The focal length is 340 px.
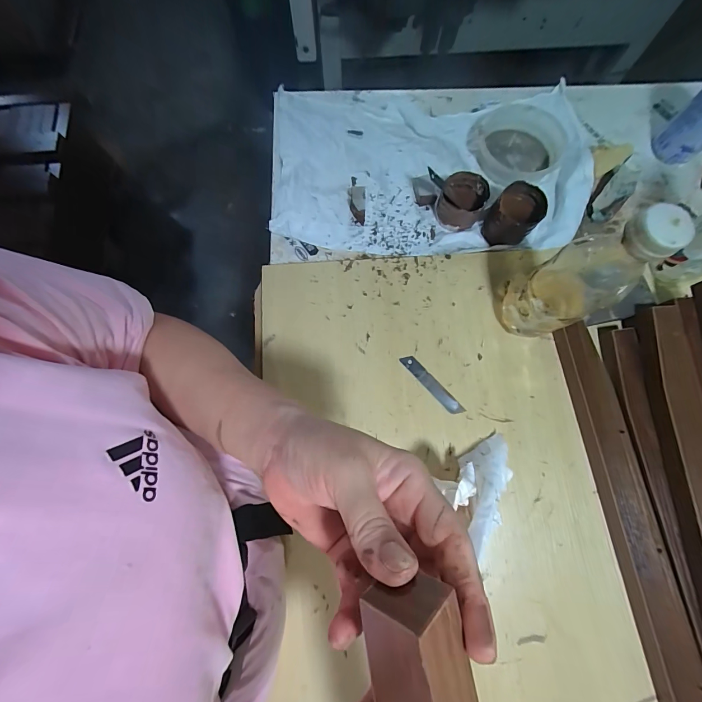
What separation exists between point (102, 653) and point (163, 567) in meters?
0.039

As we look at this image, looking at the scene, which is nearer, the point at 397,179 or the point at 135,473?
the point at 135,473

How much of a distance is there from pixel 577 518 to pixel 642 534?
60 mm

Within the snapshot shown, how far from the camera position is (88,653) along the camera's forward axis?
0.144 m

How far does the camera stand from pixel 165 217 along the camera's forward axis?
149.3 centimetres

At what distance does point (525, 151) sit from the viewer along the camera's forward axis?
54.2 cm

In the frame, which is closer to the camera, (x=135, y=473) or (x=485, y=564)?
(x=135, y=473)

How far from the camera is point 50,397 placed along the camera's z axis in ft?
0.550

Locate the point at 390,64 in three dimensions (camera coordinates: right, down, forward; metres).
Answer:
(0.154, -1.118, 1.318)

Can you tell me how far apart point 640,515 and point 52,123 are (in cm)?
178.1

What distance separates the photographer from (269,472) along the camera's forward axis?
0.679 feet

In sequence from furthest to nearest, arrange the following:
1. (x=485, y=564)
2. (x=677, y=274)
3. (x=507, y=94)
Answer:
(x=507, y=94) → (x=677, y=274) → (x=485, y=564)

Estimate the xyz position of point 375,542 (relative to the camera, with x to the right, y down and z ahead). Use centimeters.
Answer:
(1.1, 8.3, 14.6)

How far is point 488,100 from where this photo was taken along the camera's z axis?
0.567 metres

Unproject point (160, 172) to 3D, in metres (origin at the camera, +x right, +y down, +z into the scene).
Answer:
(-0.817, -0.764, 1.446)

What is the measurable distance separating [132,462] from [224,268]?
59.56 inches

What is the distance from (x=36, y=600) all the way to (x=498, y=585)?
1.379 ft

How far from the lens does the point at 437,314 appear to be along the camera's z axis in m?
0.457

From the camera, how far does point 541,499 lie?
1.329ft

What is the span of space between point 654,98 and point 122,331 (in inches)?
33.56

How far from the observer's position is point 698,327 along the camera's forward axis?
40.0cm

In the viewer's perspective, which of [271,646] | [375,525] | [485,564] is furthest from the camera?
[485,564]

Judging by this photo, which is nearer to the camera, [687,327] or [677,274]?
[687,327]
